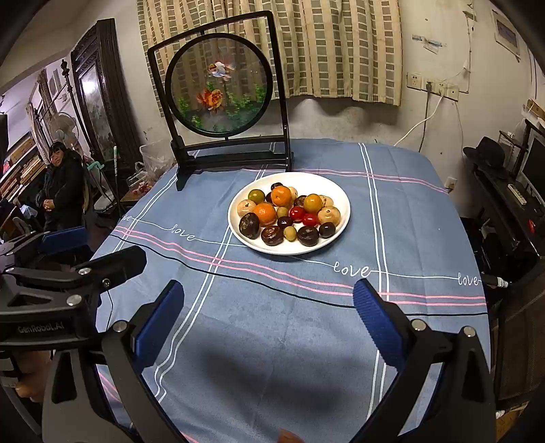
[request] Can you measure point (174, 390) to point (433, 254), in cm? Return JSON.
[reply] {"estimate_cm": 50.4}
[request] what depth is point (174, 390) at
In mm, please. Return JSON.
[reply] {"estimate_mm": 216}
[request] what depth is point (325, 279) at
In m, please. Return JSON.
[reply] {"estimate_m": 0.334}
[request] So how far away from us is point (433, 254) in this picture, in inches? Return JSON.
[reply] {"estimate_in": 12.1}
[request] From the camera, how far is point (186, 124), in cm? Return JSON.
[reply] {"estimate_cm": 52.6}
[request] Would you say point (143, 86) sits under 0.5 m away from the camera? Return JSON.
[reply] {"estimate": false}
